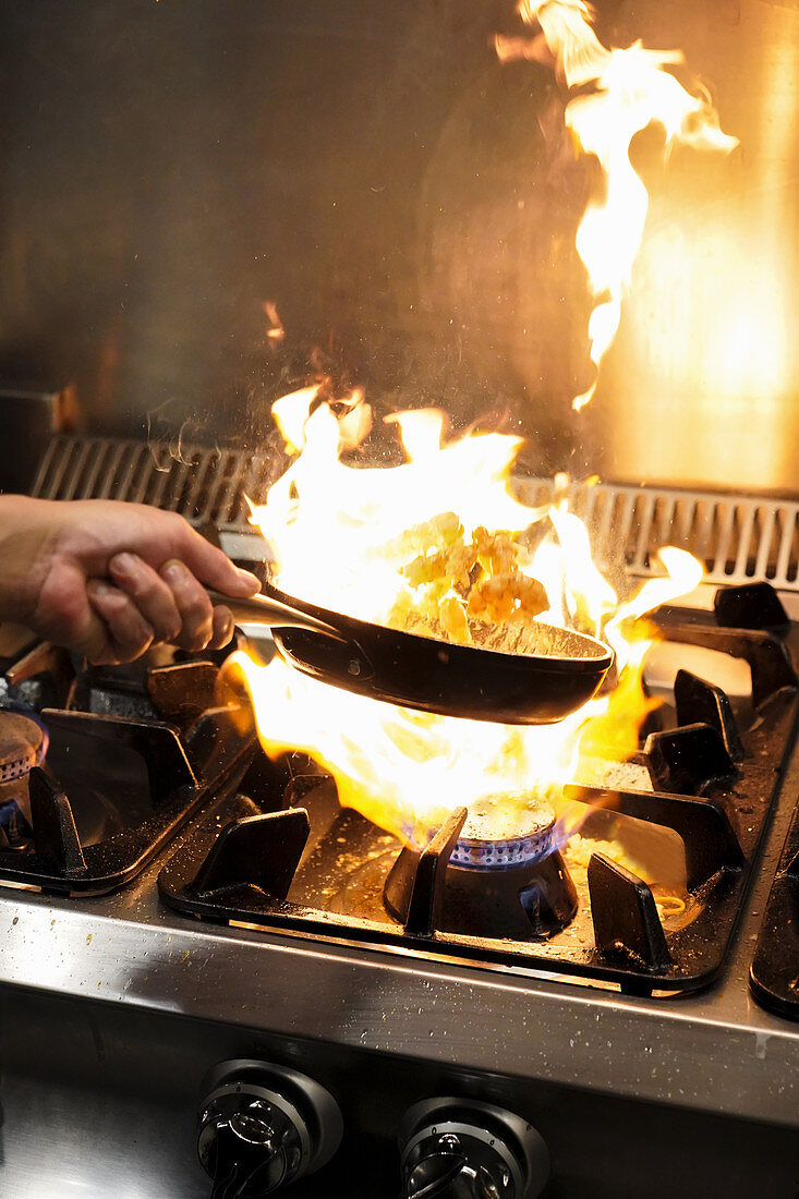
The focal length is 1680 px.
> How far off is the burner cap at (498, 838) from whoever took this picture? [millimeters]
1196 mm
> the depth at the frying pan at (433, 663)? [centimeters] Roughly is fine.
121 cm
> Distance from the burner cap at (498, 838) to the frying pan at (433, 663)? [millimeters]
133 mm
